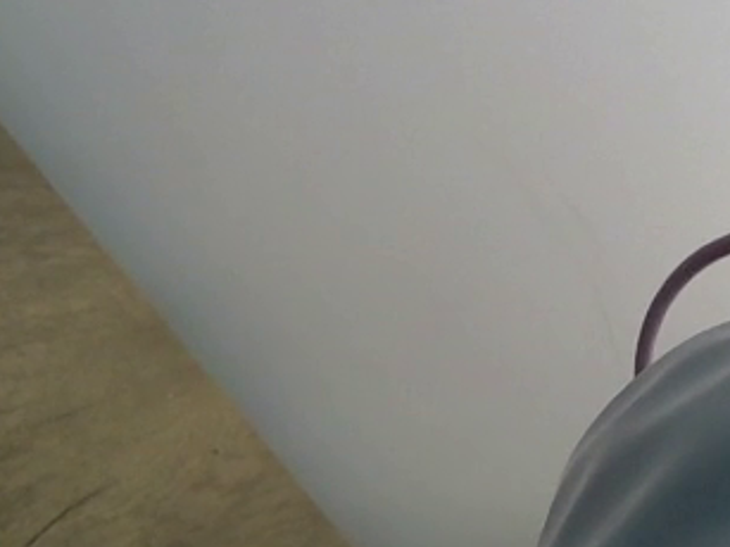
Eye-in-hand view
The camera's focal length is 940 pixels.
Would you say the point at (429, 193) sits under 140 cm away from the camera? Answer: yep
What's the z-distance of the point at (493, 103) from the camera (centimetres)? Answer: 62.7 cm
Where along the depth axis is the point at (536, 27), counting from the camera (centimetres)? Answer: 61.5 cm
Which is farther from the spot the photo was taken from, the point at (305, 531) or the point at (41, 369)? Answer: the point at (305, 531)
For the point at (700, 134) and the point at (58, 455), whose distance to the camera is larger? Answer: the point at (700, 134)
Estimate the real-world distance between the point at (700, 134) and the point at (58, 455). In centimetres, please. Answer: 42.5 cm
